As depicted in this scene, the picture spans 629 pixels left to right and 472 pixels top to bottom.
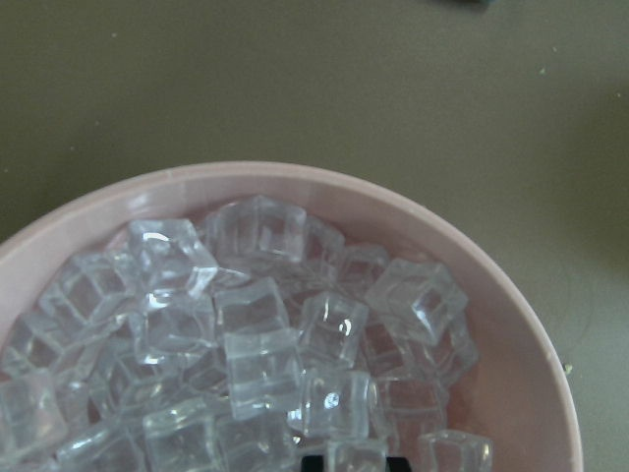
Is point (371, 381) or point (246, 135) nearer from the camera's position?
point (371, 381)

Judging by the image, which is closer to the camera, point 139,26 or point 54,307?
point 54,307

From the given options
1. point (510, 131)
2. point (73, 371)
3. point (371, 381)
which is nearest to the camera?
point (73, 371)

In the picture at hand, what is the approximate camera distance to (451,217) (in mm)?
242

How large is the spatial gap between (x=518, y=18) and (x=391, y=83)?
79 mm

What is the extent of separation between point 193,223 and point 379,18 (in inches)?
5.64

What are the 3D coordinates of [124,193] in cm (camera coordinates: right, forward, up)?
(-7.3, 17.2, 1.6)

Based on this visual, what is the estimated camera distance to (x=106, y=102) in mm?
216

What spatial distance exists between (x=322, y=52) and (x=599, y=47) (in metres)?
0.16

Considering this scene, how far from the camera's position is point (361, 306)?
18.9 cm

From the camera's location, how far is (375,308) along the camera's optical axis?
0.19 m

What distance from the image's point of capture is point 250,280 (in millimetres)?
186

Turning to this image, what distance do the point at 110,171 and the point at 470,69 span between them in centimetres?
19.0

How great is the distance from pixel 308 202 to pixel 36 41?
14.8 cm

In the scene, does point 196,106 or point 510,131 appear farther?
point 510,131

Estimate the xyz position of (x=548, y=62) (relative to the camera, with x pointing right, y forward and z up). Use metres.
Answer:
(0.127, 0.247, 0.094)

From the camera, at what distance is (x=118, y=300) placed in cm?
16.9

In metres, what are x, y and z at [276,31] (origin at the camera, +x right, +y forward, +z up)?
(-0.019, 0.226, 0.101)

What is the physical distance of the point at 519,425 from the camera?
219 millimetres

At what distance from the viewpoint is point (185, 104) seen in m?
0.22

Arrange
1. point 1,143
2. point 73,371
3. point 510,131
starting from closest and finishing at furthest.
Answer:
point 73,371 < point 1,143 < point 510,131

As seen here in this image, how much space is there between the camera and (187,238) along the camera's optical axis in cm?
17.4

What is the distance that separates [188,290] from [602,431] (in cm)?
24.8
